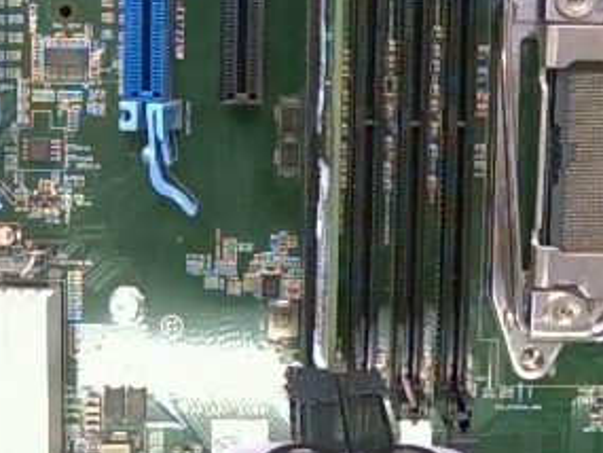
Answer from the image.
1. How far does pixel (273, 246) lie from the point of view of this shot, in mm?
~191 mm
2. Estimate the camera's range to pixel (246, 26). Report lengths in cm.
~18.0 cm
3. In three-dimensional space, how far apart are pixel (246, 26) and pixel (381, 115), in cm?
~3.6 cm
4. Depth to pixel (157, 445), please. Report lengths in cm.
~19.8 cm
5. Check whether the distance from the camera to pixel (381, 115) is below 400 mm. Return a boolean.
True
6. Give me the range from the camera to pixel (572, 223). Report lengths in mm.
~189 mm
